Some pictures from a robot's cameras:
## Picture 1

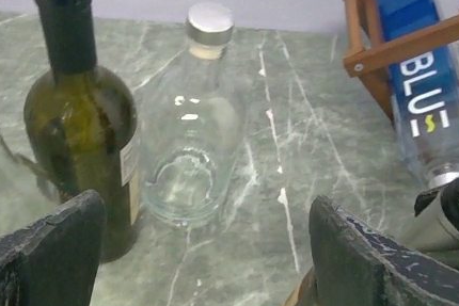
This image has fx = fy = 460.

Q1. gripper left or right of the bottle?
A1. right

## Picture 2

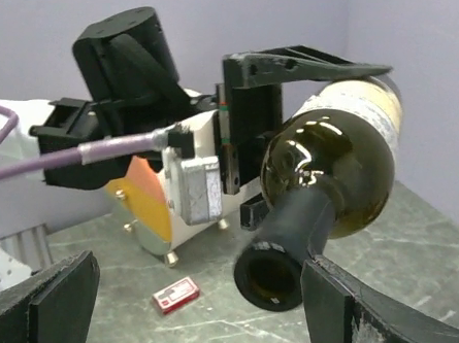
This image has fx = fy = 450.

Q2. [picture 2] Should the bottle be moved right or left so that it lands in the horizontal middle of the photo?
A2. left

